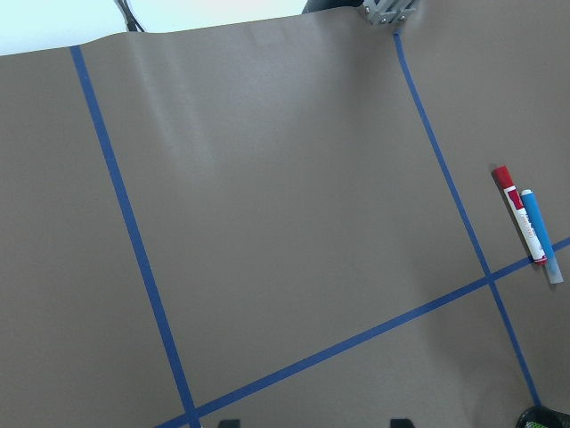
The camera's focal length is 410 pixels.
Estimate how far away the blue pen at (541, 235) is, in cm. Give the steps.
True size ≈ 13.2 cm
Edges: (526, 190), (557, 282)
Size in pixels = √((557 − 526)² + (282 − 190)²) = 97 px
Depth = focal length × true size / size in pixels = 410 × 13.2 / 97 = 55.8 cm
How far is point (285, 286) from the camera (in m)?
0.458
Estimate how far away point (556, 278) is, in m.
0.563
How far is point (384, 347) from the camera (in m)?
0.479
